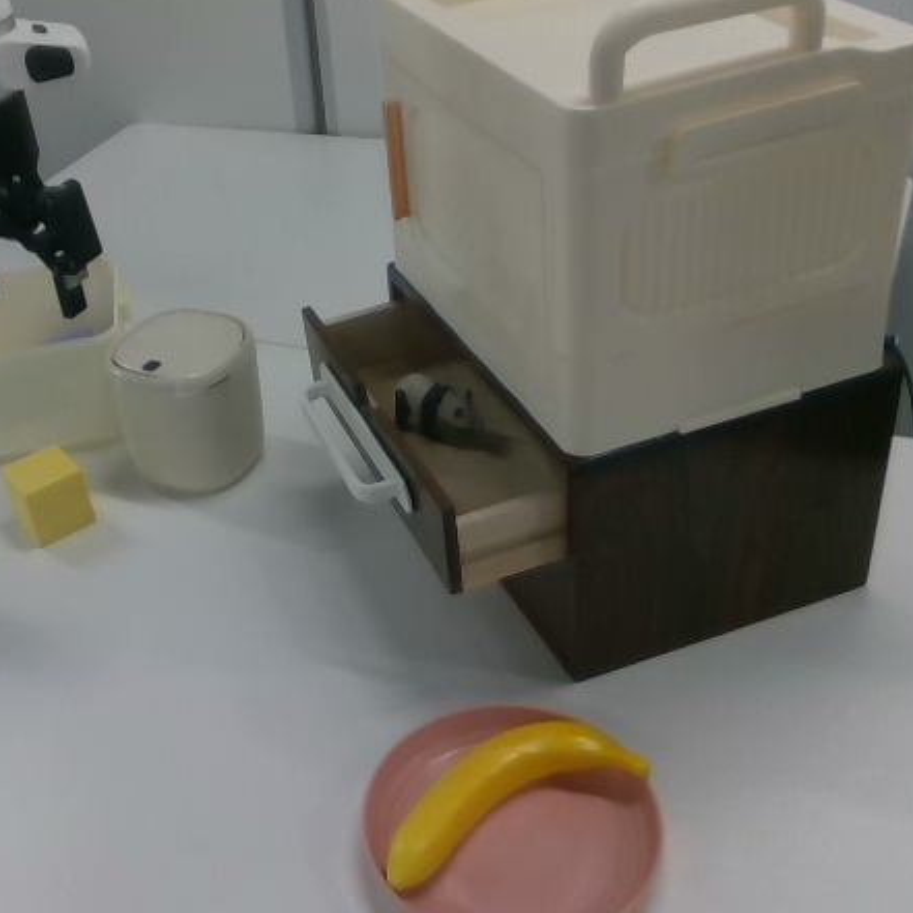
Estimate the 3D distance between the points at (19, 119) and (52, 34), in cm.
6.3
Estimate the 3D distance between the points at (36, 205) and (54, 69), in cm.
9.8
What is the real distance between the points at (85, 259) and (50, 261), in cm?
2.8
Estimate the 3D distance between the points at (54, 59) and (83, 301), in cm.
17.7
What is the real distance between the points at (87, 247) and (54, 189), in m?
0.050
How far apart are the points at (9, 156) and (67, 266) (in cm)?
8.8
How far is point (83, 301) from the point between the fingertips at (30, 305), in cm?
5.7
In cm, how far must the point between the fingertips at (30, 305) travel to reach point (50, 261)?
6.8
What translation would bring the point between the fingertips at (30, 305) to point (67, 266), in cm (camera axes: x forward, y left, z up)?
-5.6, -3.8, 2.4
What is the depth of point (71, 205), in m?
0.886
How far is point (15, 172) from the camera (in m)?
0.881
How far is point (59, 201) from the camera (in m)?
0.876
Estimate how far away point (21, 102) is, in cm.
87.6
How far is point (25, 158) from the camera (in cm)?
88.5
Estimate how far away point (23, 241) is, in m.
0.906
